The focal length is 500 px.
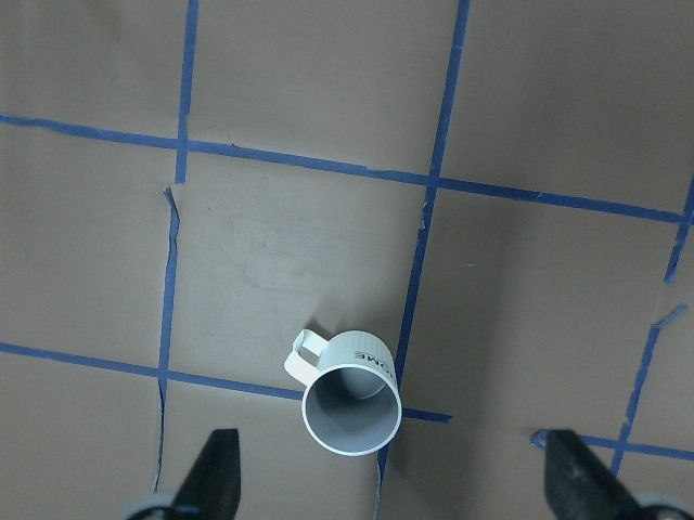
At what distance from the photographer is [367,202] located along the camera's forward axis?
481 millimetres

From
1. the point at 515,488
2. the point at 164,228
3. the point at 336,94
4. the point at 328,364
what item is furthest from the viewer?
the point at 515,488

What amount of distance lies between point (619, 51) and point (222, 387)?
0.497 m

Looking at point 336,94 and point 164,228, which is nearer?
point 336,94

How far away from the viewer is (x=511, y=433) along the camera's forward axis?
0.521 metres

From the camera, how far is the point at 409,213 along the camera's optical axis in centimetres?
48.2

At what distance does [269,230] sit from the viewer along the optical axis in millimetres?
490

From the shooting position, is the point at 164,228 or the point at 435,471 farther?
the point at 435,471

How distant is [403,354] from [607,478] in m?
0.396

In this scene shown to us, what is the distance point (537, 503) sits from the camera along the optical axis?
535 mm

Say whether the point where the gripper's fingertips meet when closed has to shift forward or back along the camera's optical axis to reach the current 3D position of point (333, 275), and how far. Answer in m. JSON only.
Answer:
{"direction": "forward", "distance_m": 0.336}

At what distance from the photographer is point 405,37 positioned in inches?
17.76

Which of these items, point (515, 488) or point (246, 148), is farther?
point (515, 488)

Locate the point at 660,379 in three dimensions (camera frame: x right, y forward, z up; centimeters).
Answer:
(31.2, 50.3, -11.8)

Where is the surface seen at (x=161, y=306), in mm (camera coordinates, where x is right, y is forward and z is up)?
(-191, 510, -45)

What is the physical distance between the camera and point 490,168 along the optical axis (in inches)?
18.51

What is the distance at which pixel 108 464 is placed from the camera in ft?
1.796

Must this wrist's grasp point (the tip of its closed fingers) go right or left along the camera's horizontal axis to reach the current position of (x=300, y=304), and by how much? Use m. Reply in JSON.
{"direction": "left", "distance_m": 0.062}

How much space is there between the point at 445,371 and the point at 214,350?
9.34 inches

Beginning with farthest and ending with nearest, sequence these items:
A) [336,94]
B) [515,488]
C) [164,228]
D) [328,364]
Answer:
[515,488] → [164,228] → [336,94] → [328,364]

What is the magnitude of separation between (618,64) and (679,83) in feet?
0.190

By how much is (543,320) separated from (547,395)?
8.1cm

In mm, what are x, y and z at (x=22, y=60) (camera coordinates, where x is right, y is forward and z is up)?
(-307, 468, 189)

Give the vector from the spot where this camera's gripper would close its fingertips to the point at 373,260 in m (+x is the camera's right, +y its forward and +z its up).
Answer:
(0.011, 0.332, 0.059)

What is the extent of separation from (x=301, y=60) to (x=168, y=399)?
14.47 inches

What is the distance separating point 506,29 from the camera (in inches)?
17.57

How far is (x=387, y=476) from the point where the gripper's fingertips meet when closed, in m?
0.414
